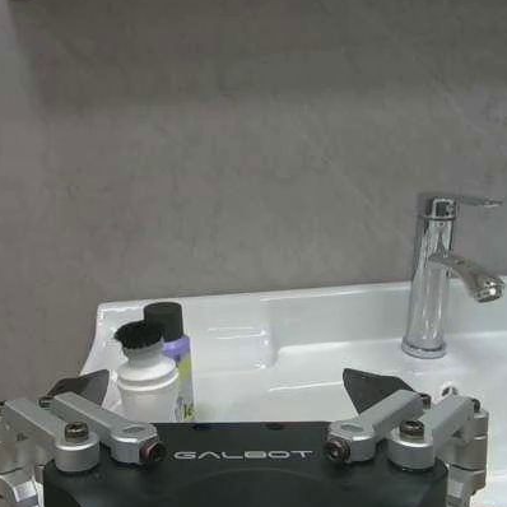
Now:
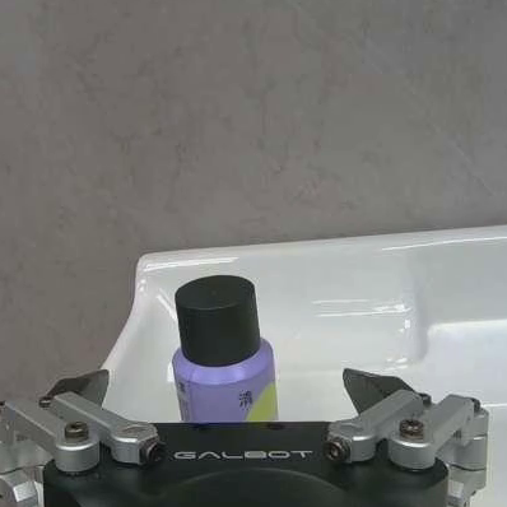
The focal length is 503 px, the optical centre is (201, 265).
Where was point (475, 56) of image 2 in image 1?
[298, 193]
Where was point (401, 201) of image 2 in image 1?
[263, 272]
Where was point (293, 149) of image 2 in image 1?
[198, 239]
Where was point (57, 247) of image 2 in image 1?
[38, 299]
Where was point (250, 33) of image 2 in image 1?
[174, 172]
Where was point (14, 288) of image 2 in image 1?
[1, 328]
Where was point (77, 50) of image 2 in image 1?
[65, 173]
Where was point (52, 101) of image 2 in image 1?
[46, 202]
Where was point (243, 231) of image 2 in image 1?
[167, 289]
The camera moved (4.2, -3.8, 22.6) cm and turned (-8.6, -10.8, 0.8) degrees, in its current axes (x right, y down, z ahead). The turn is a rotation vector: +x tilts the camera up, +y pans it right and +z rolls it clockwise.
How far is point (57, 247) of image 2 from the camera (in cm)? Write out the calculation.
In image 1: (38, 299)
Lens distortion: small
Without the rotation = (38, 299) rotated by (8.6, 10.8, -0.8) degrees = (138, 225)
Disparity in x = 138 - 57 = 81 px
Pixels from centre = 138 - 201 = -63 px
Depth = (focal length × move right - pixels from centre × move ahead) / disparity = (503 × 4.2 - (-63) × 22.6) / 81 = (2112.6 - (-1423.8)) / 81 = 3536.4 / 81 = 43.7 cm
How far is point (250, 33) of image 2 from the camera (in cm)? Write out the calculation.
In image 1: (174, 172)
Lens distortion: small
Without the rotation = (174, 172) rotated by (8.6, 10.8, -0.8) degrees = (268, 90)
Disparity in y = 90 - 33 = 57 px
Pixels from centre = 90 - 265 = -175 px
Depth = (focal length × move down - pixels from centre × move ahead) / disparity = (503 × (-3.8) - (-175) × 22.6) / 57 = (-1911.4 - (-3955)) / 57 = 2043.6 / 57 = 35.9 cm
